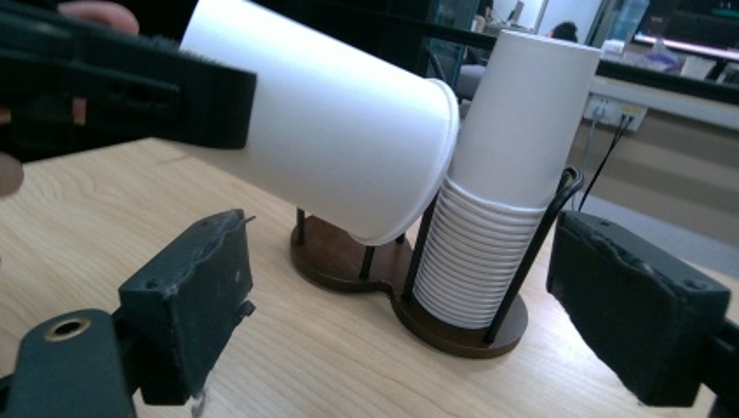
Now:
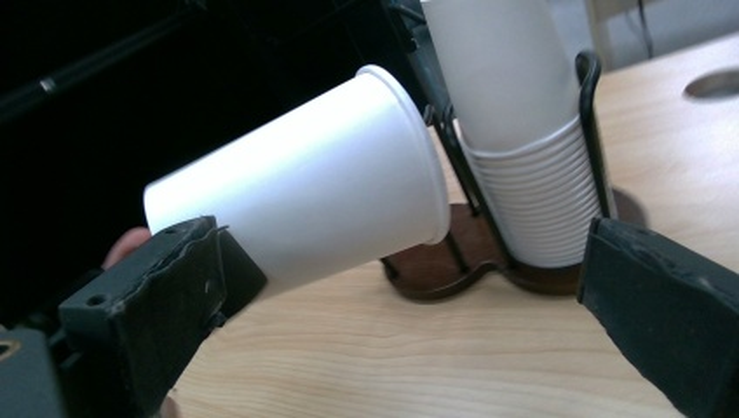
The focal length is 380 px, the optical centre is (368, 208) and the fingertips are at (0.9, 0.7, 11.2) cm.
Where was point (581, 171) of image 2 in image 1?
[516, 253]
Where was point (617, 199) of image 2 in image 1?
[517, 303]
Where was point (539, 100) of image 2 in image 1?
[527, 174]
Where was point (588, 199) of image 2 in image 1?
[504, 279]
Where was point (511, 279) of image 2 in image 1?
[396, 307]
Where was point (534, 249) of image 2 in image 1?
[432, 292]
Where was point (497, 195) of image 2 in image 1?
[438, 228]
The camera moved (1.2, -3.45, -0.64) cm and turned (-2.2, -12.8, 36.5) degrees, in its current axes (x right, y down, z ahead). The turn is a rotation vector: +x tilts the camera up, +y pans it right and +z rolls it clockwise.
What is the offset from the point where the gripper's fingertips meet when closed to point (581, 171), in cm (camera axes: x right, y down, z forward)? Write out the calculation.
Same point in image 1: (516, 253)
Lens distortion: small
Without the rotation = (516, 253) rotated by (2.2, 12.8, -36.5) degrees = (612, 106)
Disparity in y = 106 - 171 = -65 px
Pixels from centre = 106 - 208 = -102 px
Depth = (focal length × move down - pixels from centre × move ahead) / disparity = (380 × (-3.45) - (-102) × (-0.64)) / (-65) = (-1311 - 65.28) / (-65) = -1376.28 / (-65) = 21.2 cm
Right of the camera = (x - centre x) × depth / focal length = (581 - 368) × 21.2 / 380 = 11.9 cm
Down from the camera = (y - centre y) × depth / focal length = (171 - 208) × 21.2 / 380 = -2.1 cm
From the fingertips = (right, down, depth) - fingertips = (11.9, -2.1, 21.2) - (0.9, 0.7, 11.2) = (11.0, -2.8, 10.0) cm
Is that point where the fingertips would close? no
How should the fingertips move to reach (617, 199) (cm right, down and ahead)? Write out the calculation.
Same point in image 1: (517, 303)
Lens distortion: small
Without the rotation = (517, 303) rotated by (2.2, 12.8, -36.5) degrees = (648, 151)
Disparity in y = 151 - 199 = -48 px
Pixels from centre = 151 - 208 = -57 px
Depth = (focal length × move down - pixels from centre × move ahead) / disparity = (380 × (-3.45) - (-57) × (-0.64)) / (-48) = (-1311 - 36.48) / (-48) = -1347.48 / (-48) = 28.1 cm
Right of the camera ≈ 18.6 cm
Down from the camera ≈ -0.7 cm
From the fingertips = (right, down, depth) - fingertips = (18.6, -0.7, 28.1) - (0.9, 0.7, 11.2) = (17.7, -1.4, 16.9) cm
Is that point where the fingertips would close? no
